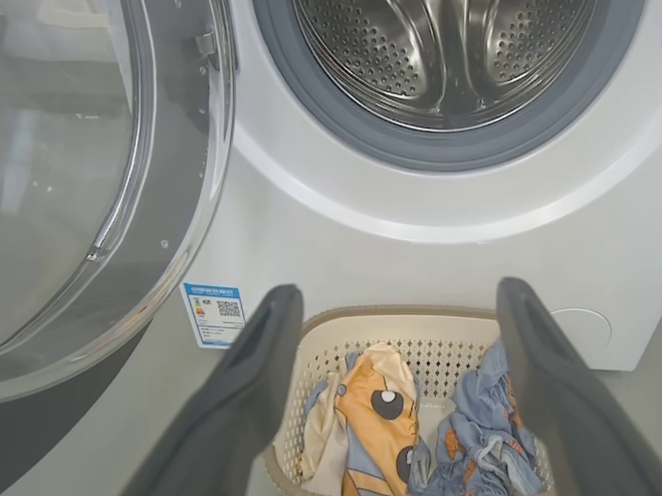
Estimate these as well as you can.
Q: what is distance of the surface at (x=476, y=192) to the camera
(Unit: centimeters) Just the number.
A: 50.0
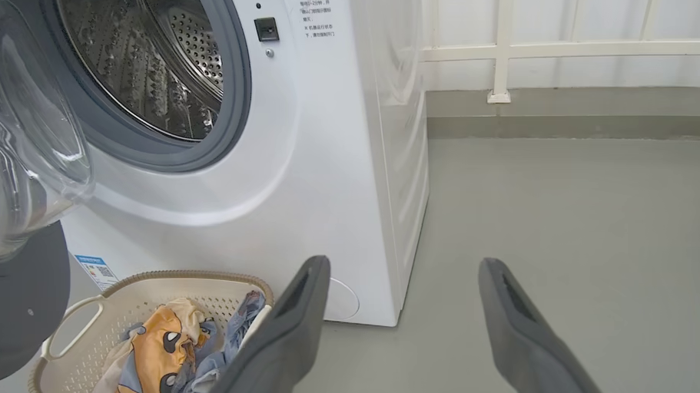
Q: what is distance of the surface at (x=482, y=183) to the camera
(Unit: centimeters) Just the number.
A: 95.0
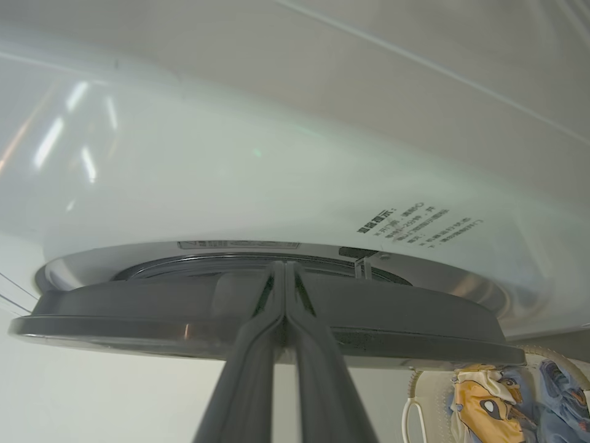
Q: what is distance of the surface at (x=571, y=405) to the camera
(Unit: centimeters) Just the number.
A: 38.3
